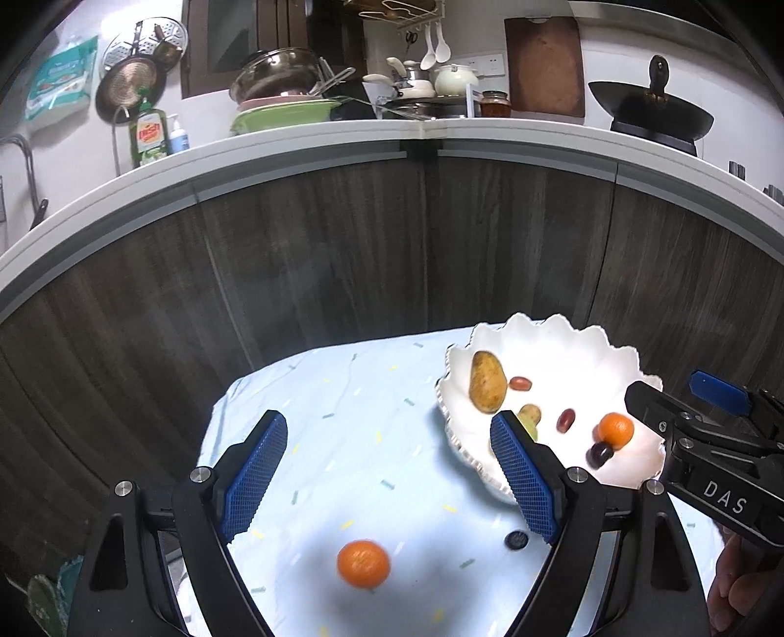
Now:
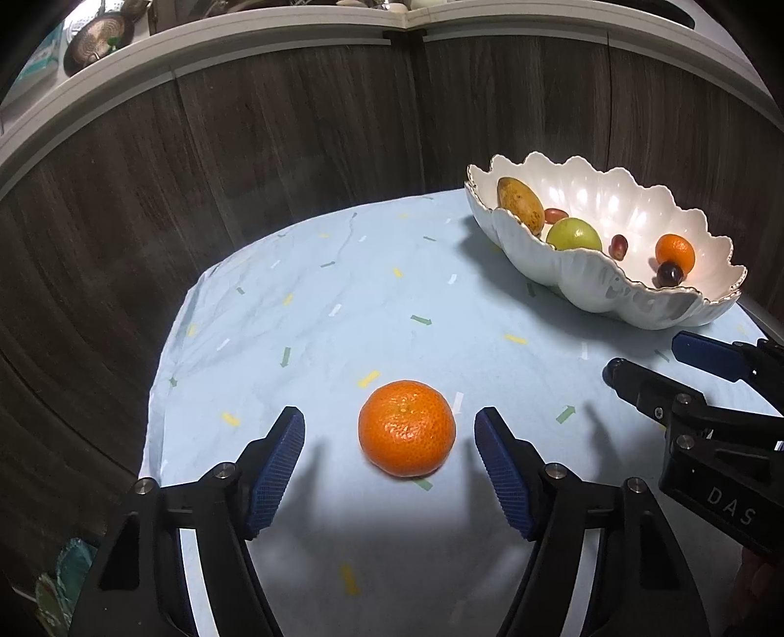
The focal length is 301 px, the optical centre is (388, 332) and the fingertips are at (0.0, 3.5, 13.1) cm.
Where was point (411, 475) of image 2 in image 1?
[364, 586]
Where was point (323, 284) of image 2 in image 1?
[323, 437]
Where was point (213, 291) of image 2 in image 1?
[236, 418]
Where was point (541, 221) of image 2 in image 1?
[500, 400]
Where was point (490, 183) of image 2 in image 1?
[466, 358]
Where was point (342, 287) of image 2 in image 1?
[337, 443]
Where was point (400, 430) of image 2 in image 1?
[358, 569]
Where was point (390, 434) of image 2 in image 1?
[353, 568]
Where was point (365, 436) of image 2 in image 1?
[340, 564]
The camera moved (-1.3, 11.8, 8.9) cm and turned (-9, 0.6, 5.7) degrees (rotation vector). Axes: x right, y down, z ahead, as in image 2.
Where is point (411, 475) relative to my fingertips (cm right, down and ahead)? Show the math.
In image 1: (364, 586)
Lens distortion: too large to triangulate
Estimated depth ≈ 12.4 cm
Right of the camera ≈ 1.0 cm
Down from the camera ≈ 6.4 cm
From the fingertips = (right, down, depth) − fingertips = (1.0, 6.4, 12.4) − (0.0, 3.5, 13.1) = (1.0, 2.9, -0.7) cm
If I closed now, would that point be between the fingertips? no
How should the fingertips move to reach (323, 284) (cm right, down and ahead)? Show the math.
In image 1: (323, 437)
Lens distortion: too large to triangulate
Estimated depth ≈ 25.4 cm
Right of the camera = (x − centre x) × depth ÷ focal length = (323 − 388) × 25.4 ÷ 301 = -5.5 cm
Down from the camera = (y − centre y) × depth ÷ focal length = (284 − 332) × 25.4 ÷ 301 = -4.1 cm
From the fingertips = (right, down, depth) − fingertips = (-5.5, -4.1, 25.4) − (0.0, 3.5, 13.1) = (-5.5, -7.6, 12.3) cm
If I closed now, would that point be between the fingertips? no
